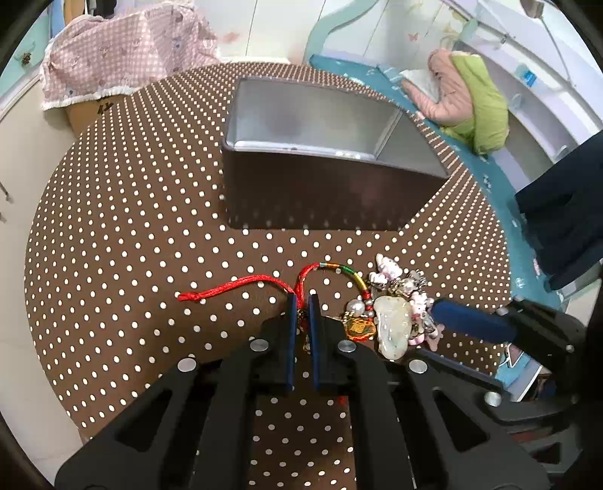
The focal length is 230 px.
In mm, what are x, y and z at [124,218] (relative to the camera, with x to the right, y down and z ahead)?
(-134, -18, 137)

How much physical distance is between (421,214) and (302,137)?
13.7 cm

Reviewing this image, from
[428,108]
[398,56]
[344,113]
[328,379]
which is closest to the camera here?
[328,379]

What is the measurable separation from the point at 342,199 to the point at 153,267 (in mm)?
129

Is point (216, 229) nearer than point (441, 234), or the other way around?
point (216, 229)

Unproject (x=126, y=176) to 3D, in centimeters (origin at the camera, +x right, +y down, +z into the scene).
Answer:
(-15.4, -5.8, 15.4)

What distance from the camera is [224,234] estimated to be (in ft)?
0.494

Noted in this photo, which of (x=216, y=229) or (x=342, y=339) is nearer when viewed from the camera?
(x=342, y=339)

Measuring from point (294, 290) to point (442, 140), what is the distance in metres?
0.365

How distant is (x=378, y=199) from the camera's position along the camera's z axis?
14.4 centimetres

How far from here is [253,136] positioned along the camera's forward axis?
19.0cm

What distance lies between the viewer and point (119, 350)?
3.78 inches

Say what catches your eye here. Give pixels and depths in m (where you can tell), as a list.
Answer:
- round brown polka-dot table [132, 226]: 0.136 m
- dark metal tin [324, 189]: 0.129 m
- pale jade pendant [392, 326]: 0.132 m
- pink checked cloth [124, 49]

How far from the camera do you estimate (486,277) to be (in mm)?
189

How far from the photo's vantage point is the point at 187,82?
249mm

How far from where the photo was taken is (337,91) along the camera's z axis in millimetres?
158

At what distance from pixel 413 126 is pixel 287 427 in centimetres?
23.5

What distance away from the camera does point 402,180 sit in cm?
12.8
